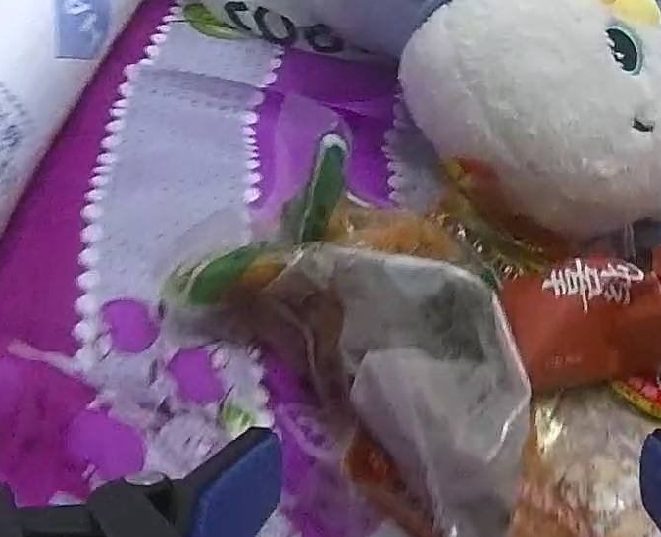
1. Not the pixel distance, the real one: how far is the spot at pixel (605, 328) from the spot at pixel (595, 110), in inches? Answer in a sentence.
As the crow flies, the spot at pixel (605, 328) to the spot at pixel (595, 110) is 3.2 in.
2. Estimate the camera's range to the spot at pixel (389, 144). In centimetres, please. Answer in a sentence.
The depth of the spot at pixel (389, 144) is 32.9 cm.
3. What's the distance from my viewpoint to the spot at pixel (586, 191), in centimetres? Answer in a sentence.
The spot at pixel (586, 191) sits 27.0 cm from the camera.
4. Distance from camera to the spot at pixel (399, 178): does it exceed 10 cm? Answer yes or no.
Yes
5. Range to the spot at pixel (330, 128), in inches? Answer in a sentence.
The range from the camera to the spot at pixel (330, 128) is 12.7 in.
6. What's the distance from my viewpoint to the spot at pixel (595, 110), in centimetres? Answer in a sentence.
From the viewpoint of this photo, the spot at pixel (595, 110) is 25.8 cm away.
